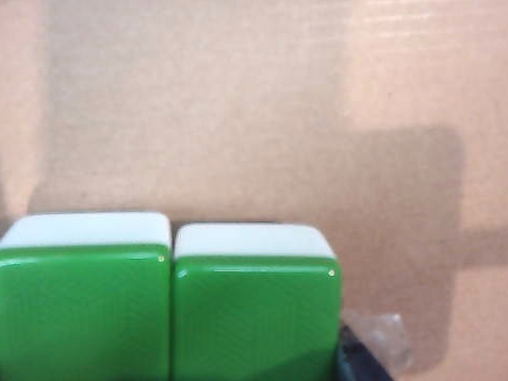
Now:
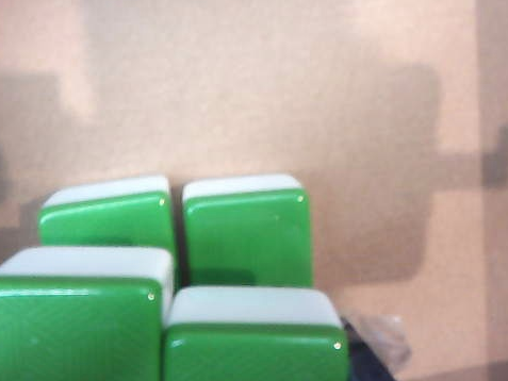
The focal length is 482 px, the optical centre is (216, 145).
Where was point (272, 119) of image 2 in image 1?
[291, 151]
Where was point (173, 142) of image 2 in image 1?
[170, 166]
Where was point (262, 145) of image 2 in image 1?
[276, 180]
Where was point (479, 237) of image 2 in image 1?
[505, 311]
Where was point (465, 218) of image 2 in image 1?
[493, 288]
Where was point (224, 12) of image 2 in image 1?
[251, 16]
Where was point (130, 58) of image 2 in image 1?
[131, 57]
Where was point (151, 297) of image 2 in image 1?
moved
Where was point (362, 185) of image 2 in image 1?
[385, 240]
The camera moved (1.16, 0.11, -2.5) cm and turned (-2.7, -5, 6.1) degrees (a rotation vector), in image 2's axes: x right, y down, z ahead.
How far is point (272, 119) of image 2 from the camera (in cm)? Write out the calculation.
In image 1: (291, 151)
Lens distortion: small
With the camera's turn undone = (291, 151) rotated by (2.7, 5, -6.1) degrees = (334, 118)
Shift in x = 334 - 272 = 62 px
Pixels from centre = 334 - 216 = 118 px
Depth = (focal length * move right - pixels from centre * move ahead) / shift = (482 * 1.16 - 118 * (-2.5)) / 62 = (559.12 - (-295)) / 62 = 854.12 / 62 = 13.8 cm
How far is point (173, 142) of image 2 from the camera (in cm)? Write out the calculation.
In image 1: (170, 166)
Lens distortion: small
With the camera's turn undone = (170, 166) rotated by (2.7, 5, -6.1) degrees = (213, 146)
Shift in x = 213 - 173 = 40 px
Pixels from centre = 213 - 216 = -3 px
Depth = (focal length * move right - pixels from centre * move ahead) / shift = (482 * 1.16 - (-3) * (-2.5)) / 40 = (559.12 - 7.5) / 40 = 551.62 / 40 = 13.8 cm
